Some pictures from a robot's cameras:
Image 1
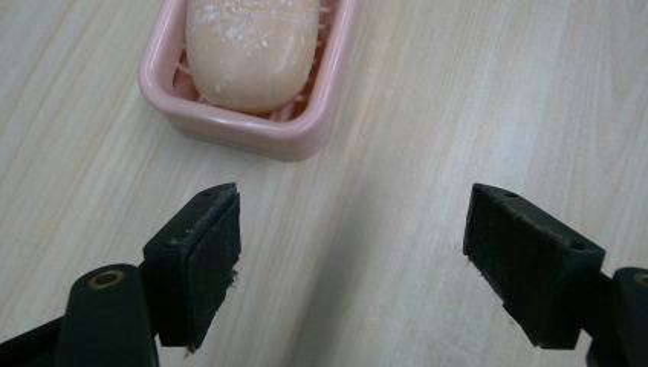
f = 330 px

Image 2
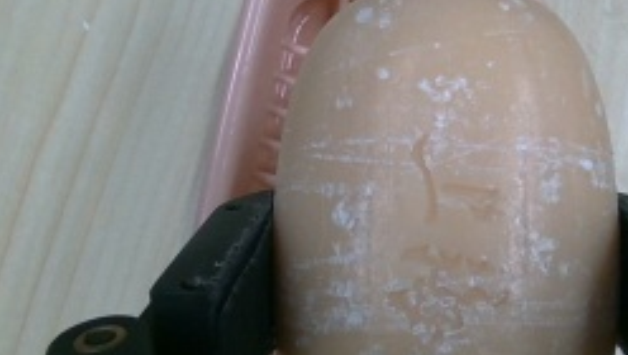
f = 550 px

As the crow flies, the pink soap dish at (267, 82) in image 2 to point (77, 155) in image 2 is 76 millimeters.
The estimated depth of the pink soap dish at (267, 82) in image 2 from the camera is 158 millimeters.
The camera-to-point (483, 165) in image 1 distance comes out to 169 millimeters.
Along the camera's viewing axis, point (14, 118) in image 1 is 173 millimeters out.
